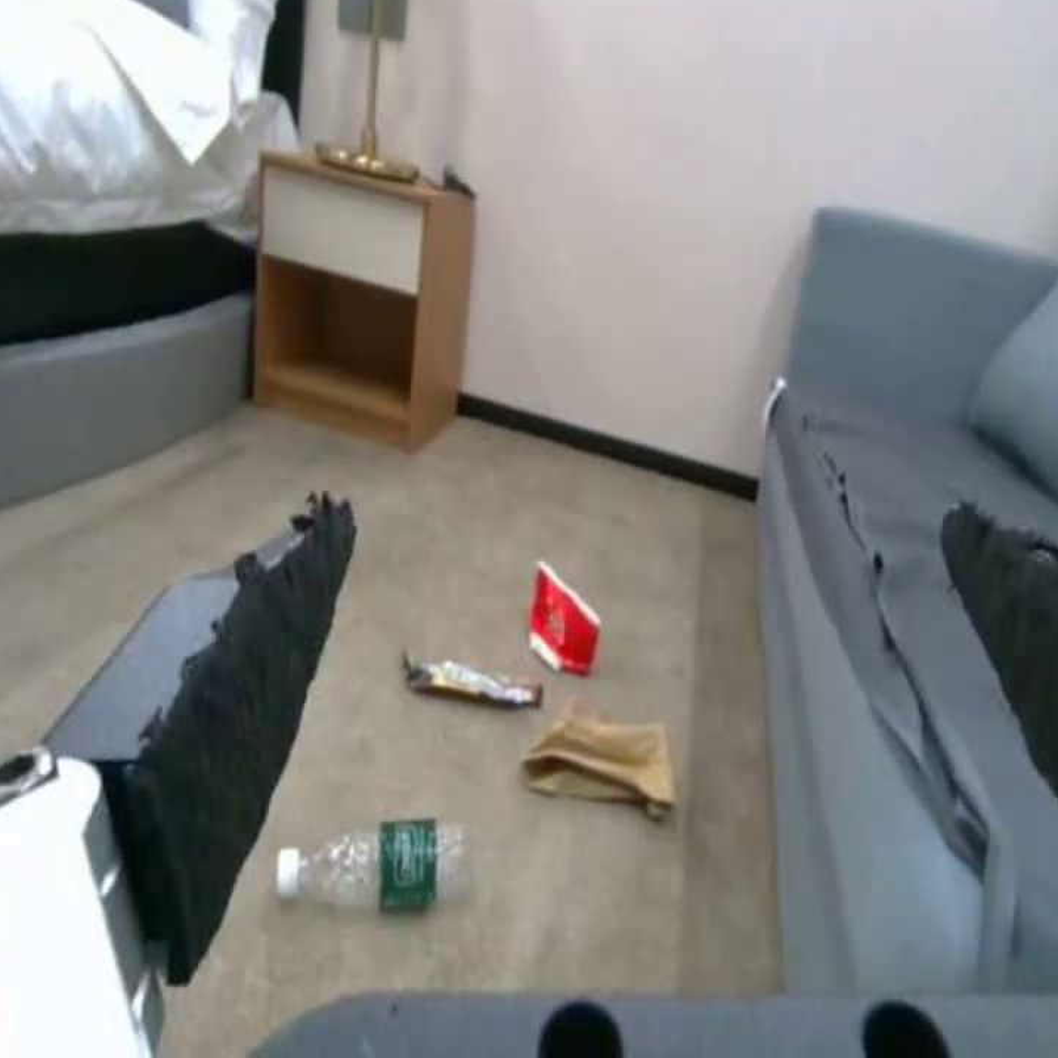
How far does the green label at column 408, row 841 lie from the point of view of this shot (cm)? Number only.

70

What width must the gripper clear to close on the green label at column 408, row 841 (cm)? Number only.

5

